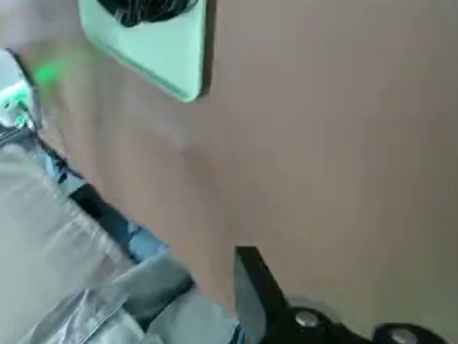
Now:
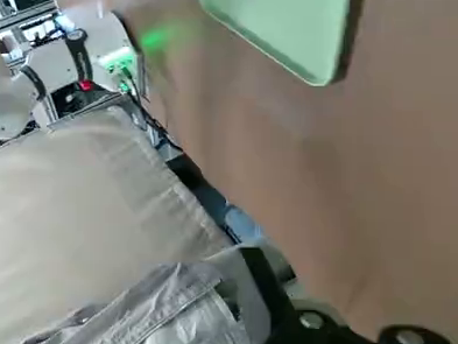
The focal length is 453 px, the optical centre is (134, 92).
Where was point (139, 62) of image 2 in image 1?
[34, 95]
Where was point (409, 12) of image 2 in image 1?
[245, 35]
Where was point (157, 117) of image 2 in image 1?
[56, 146]
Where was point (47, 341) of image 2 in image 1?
out of view
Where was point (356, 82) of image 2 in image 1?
[216, 95]
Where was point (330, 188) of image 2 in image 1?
[208, 189]
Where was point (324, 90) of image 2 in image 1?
[194, 103]
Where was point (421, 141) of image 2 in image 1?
[267, 137]
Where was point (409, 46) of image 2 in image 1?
[249, 61]
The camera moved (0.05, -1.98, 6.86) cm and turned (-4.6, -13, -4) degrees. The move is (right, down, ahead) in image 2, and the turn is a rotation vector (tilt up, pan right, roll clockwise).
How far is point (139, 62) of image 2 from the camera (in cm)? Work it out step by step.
Match in image 1: (34, 95)
Lens distortion: small
With the camera's turn undone = (34, 95) rotated by (4.6, 13, 4) degrees = (139, 56)
Shift in y = 56 - 62 = -6 px, too small to triangulate
Estimated depth ≈ 107.9 cm
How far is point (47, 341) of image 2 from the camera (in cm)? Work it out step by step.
Match in image 1: out of view, so can't triangulate
Estimated depth ≈ 114.8 cm
